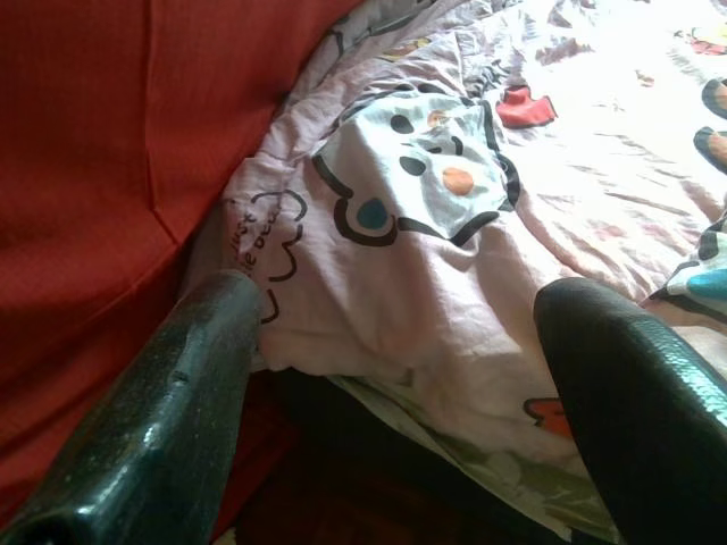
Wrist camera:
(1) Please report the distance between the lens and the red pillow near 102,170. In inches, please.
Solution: 11.6 in.
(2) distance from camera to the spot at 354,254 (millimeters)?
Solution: 352 mm.
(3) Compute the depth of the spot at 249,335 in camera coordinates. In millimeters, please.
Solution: 92 mm.
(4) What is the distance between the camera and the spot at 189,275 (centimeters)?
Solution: 46.3 cm.
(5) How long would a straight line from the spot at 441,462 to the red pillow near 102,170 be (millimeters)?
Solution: 379 mm.
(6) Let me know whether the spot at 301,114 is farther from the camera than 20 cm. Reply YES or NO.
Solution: YES.
